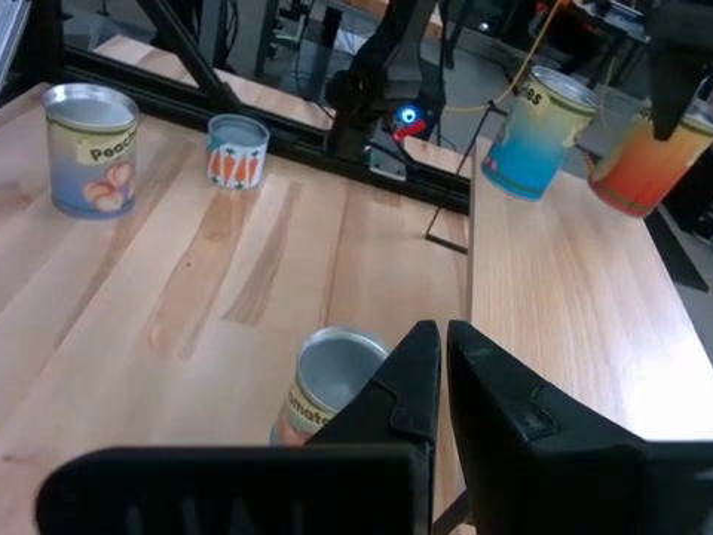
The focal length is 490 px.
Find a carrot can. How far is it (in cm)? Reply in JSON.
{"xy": [648, 164], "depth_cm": 40.3}
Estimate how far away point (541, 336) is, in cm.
30.9
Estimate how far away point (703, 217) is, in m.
3.342
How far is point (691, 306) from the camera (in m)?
2.574
